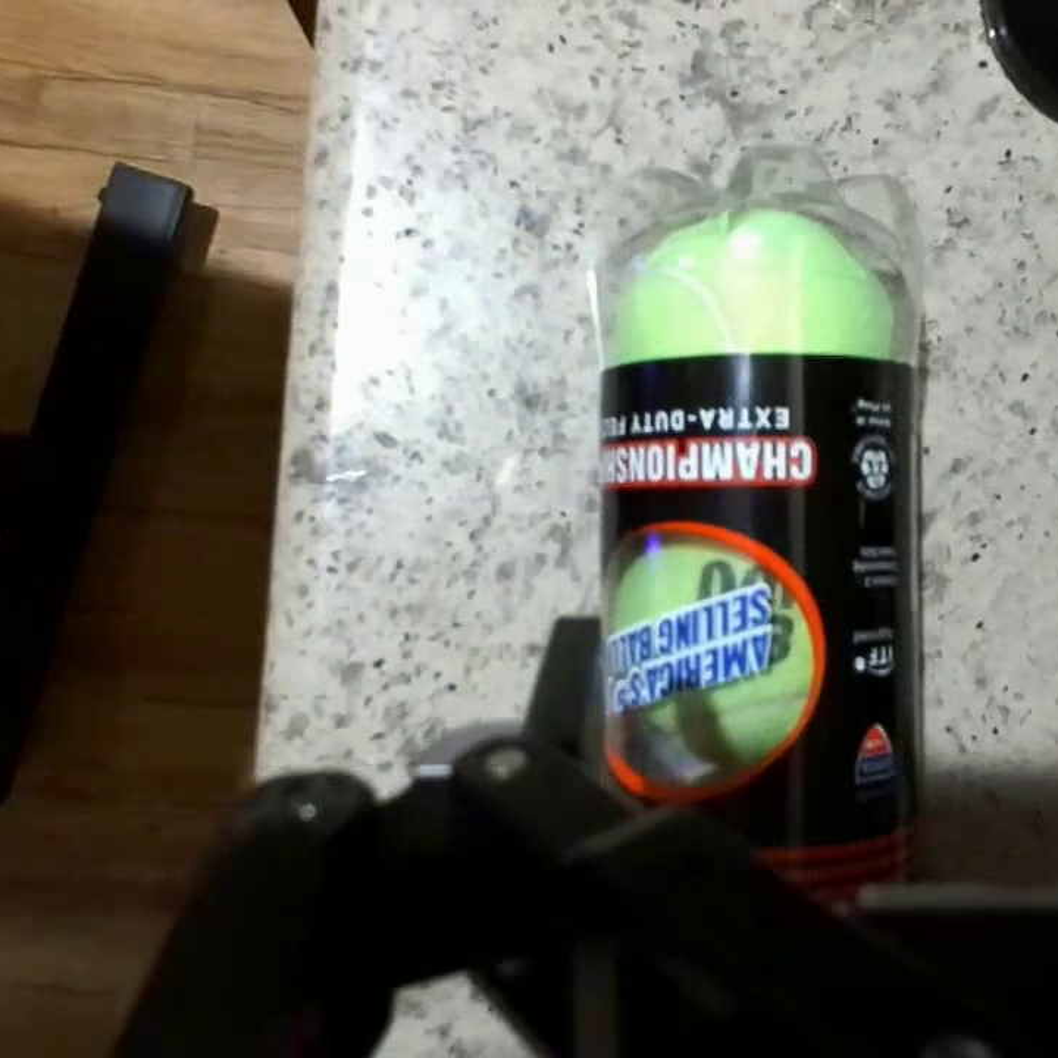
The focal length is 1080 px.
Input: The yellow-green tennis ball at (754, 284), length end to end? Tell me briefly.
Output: 2.1 in.
